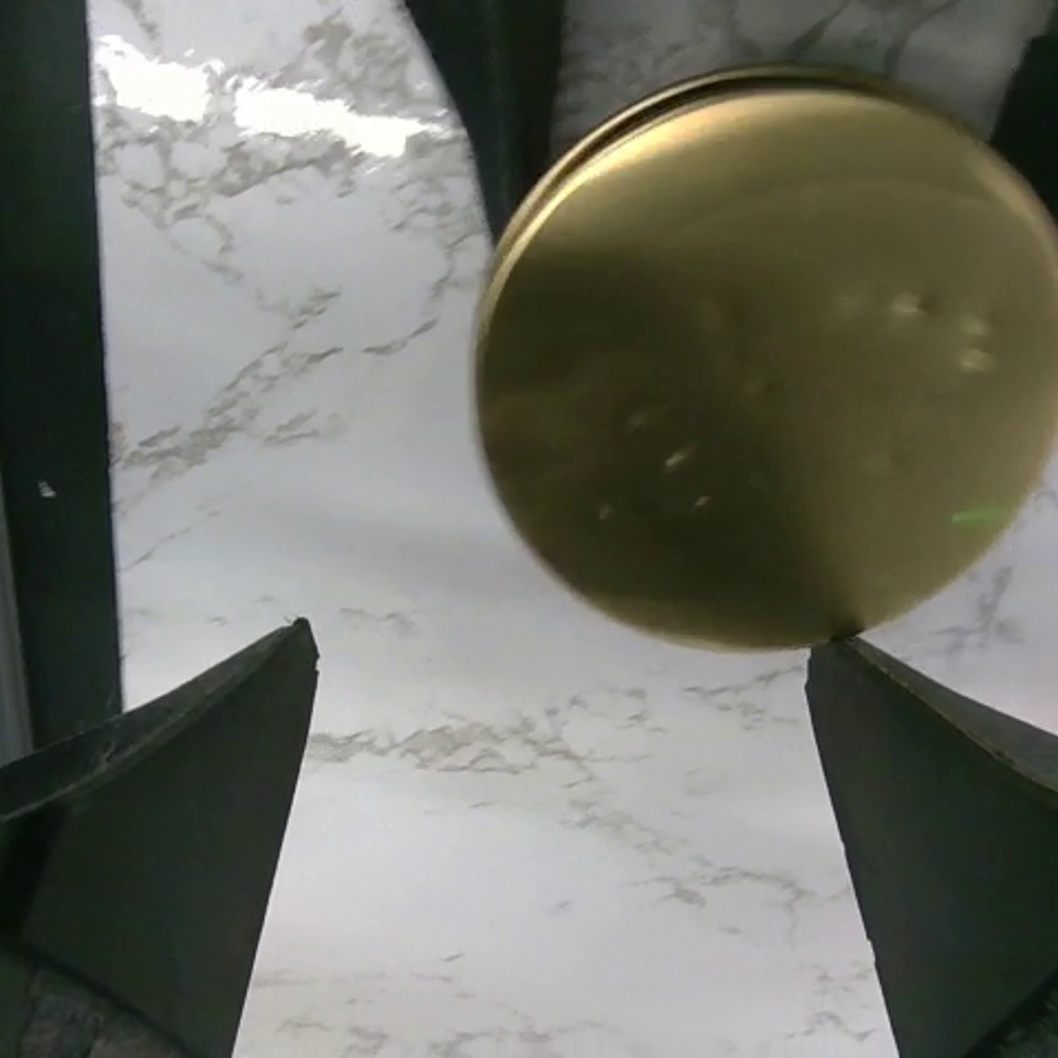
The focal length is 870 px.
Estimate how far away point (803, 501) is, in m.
0.123
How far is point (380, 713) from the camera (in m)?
0.235
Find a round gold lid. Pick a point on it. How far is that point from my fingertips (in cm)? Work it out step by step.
Where the fingertips would meet: at (558, 652), depth ≈ 14.9 cm
Round gold lid: at (776, 314), depth ≈ 11.2 cm
Forward = object depth - fingertip depth = 11.2 - 14.9 = -3.7 cm
Right of the fingertips ≈ 2.9 cm
Down from the fingertips ≈ -4.9 cm
Total distance = √(forward² + right² + down²) = √((-3.7)² + 2.9² + (-4.9)²) = 6.8 cm
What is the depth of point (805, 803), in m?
0.248
